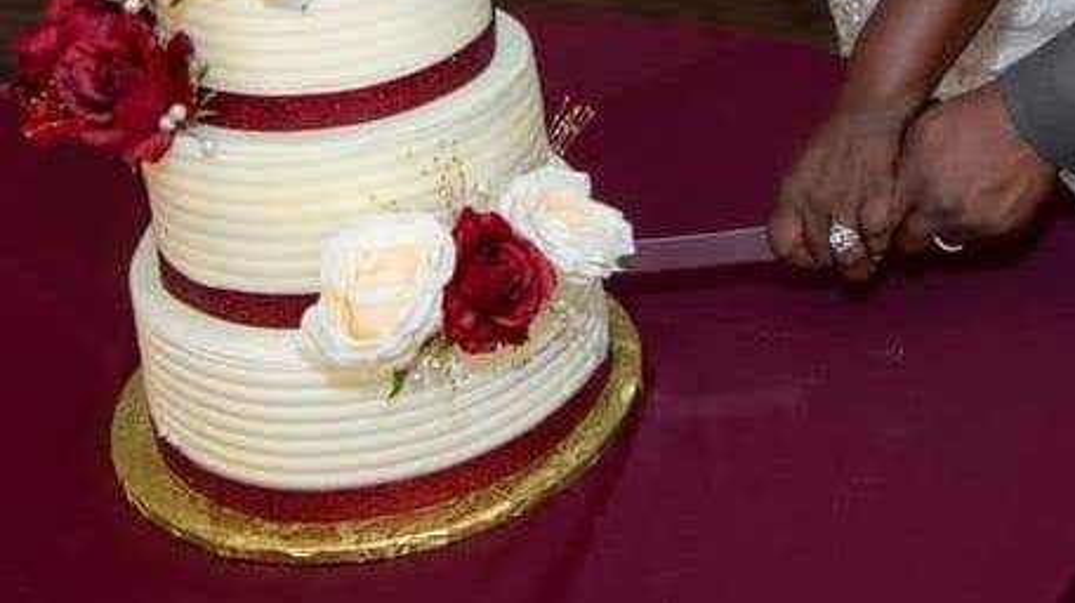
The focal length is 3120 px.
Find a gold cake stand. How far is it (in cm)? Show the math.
Location: (371, 531)
Edge pixels: (149, 517), (611, 441)
Size in the image = sqrt((611 - 149)^2 + (517 - 441)^2) = 468 px
Real size ≈ 29.0 cm
Depth = focal length * real size / size in the image = 3120 * 29.0 / 468 = 193.3 cm
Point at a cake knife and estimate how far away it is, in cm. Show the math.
Location: (701, 250)
Edge pixels: (625, 260), (769, 243)
Size in the image = sqrt((769 - 625)^2 + (260 - 243)^2) = 145 px
Real size ≈ 10.2 cm
Depth = focal length * real size / size in the image = 3120 * 10.2 / 145 = 219.5 cm
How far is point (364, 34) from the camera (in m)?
1.836
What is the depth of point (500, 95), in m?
1.901
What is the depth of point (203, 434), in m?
1.924
